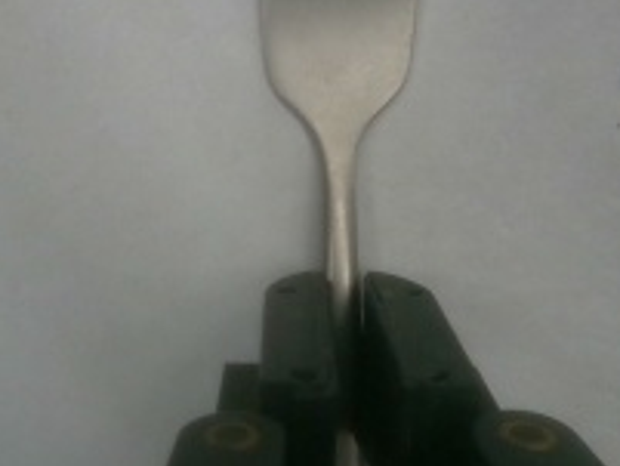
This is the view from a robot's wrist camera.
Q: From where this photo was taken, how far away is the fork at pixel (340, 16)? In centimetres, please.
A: ~9.1 cm.
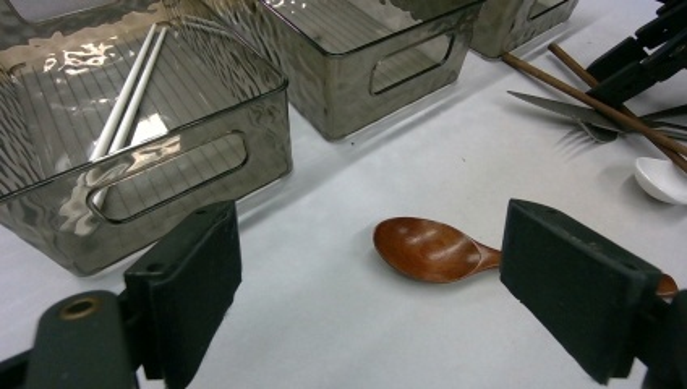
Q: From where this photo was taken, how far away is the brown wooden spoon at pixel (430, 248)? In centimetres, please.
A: ~20.6 cm.
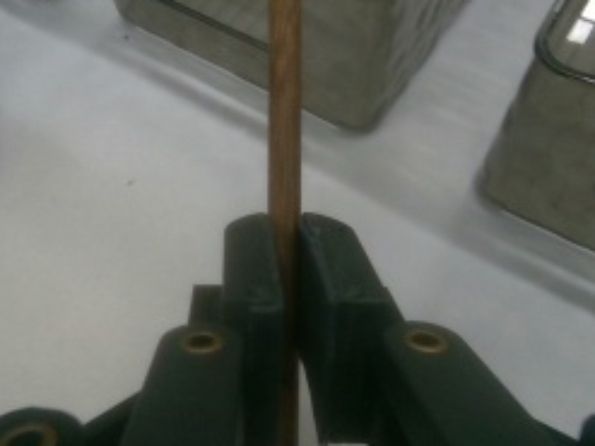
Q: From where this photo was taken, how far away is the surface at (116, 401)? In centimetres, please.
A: ~18.5 cm.
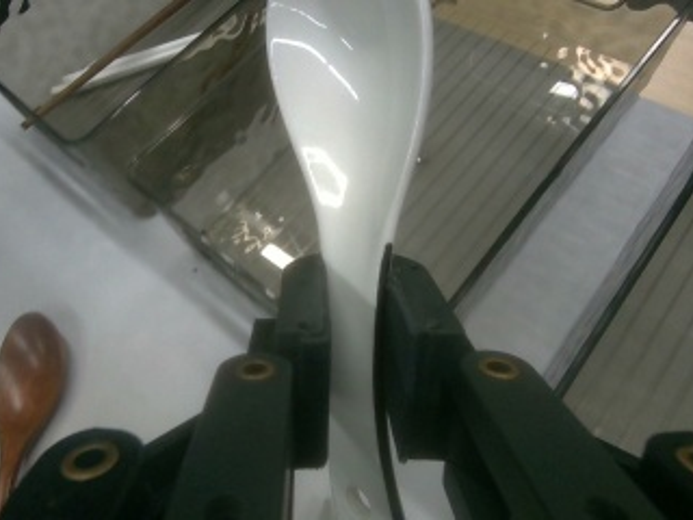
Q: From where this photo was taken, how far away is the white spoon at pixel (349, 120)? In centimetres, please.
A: ~9.2 cm.
